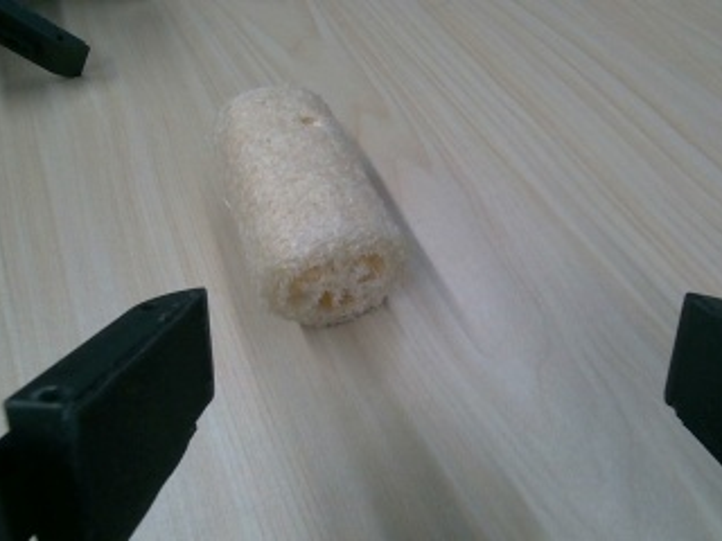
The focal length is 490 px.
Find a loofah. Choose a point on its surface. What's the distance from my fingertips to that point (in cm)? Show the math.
Where the fingertips would meet: pixel (428, 298), depth ≈ 11.2 cm
Loofah: pixel (307, 208), depth ≈ 14.4 cm
Forward = object depth − fingertip depth = 14.4 − 11.2 = 3.2 cm
Right of the fingertips ≈ -3.3 cm
Down from the fingertips ≈ -2.5 cm
Total distance = √(forward² + right² + down²) = √(3.2² + (-3.3)² + (-2.5)²) = 5.2 cm
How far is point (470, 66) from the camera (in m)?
0.250
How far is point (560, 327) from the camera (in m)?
0.173
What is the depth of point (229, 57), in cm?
26.4
